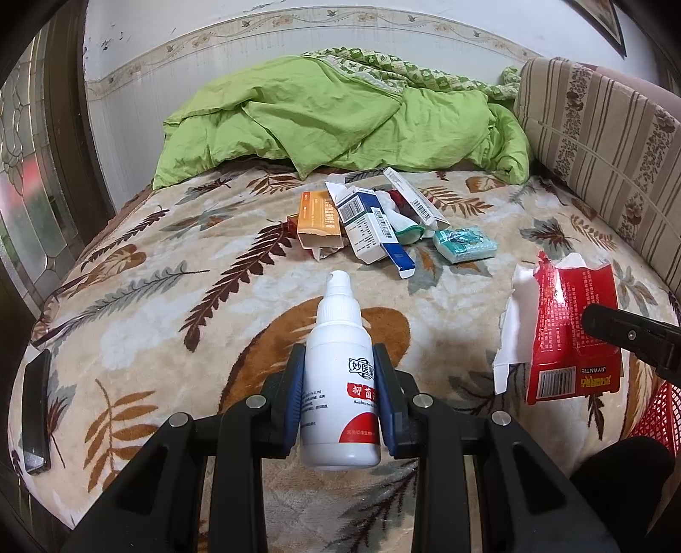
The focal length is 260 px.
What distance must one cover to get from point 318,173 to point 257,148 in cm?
15.2

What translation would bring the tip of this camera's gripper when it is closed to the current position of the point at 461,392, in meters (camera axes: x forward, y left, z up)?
(0.031, -0.087, -0.043)

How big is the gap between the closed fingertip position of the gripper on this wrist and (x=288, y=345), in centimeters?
8.5

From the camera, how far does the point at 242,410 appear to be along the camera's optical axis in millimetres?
73

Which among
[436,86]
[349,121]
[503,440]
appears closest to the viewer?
[503,440]

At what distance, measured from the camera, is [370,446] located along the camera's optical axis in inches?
3.03

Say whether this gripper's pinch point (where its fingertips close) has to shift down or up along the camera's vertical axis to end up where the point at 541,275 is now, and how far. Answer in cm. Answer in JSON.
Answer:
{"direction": "up", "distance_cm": 4.0}

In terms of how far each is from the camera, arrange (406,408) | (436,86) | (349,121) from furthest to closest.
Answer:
1. (436,86)
2. (349,121)
3. (406,408)

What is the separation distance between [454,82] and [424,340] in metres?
0.843

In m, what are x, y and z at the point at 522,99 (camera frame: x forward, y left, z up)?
(0.487, -0.547, 0.551)

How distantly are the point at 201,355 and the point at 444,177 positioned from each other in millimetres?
605

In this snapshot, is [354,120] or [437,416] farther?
[354,120]

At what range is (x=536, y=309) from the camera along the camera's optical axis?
0.115 metres

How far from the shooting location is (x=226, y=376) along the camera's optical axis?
7.02 inches

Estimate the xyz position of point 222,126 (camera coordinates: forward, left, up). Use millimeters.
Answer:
(502, 281, 377)

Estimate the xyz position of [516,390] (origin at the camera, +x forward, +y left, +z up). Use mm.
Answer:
(154, -136, -82)

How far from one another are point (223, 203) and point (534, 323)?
50.0cm

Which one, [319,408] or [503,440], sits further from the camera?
[319,408]

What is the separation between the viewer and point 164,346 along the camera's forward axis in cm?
19.8

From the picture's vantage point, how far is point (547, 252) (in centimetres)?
30.1

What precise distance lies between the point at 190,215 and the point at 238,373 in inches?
14.89

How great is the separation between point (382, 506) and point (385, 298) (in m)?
0.182

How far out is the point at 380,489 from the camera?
11.6 cm

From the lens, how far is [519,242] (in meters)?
0.322

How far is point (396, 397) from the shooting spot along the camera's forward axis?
8.1cm

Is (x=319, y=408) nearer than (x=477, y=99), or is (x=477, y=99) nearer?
(x=319, y=408)

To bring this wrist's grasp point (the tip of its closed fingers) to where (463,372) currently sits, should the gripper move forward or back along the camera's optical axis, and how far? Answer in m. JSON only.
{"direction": "forward", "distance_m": 0.044}
